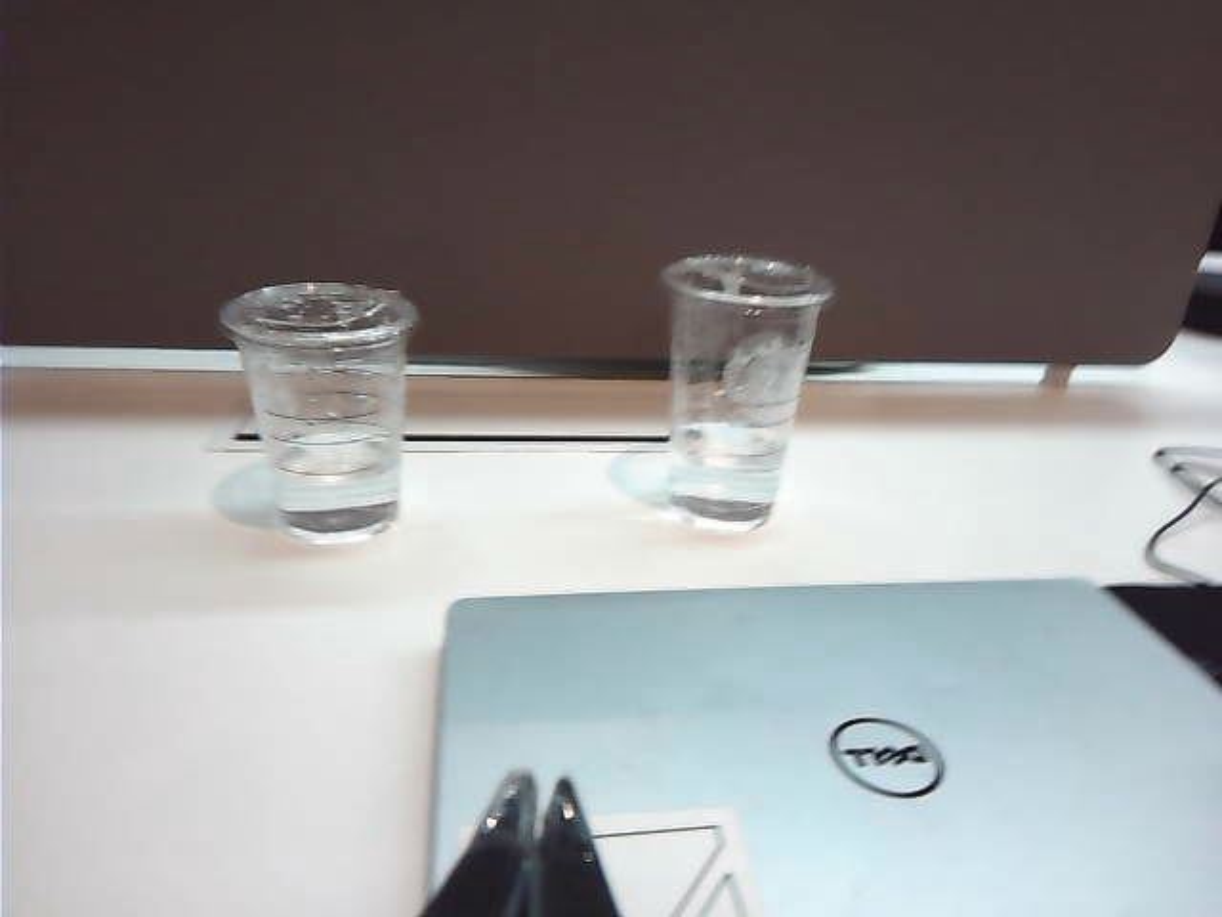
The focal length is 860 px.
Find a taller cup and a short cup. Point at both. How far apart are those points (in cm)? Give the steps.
Taller cup: at (743, 388), depth ≈ 47.1 cm
Short cup: at (321, 409), depth ≈ 43.9 cm
Offset across the image ≈ 21.8 cm
Depth offset = 47.1 - 43.9 = 3.2 cm
Straight-line distance = √(offset across the image² + depth offset²) = √(21.8² + 3.2²) = 22.0 cm
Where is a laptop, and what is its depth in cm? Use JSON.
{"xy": [802, 734], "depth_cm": 33.0}
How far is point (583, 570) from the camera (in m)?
0.464
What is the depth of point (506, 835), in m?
0.085
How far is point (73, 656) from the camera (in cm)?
37.7
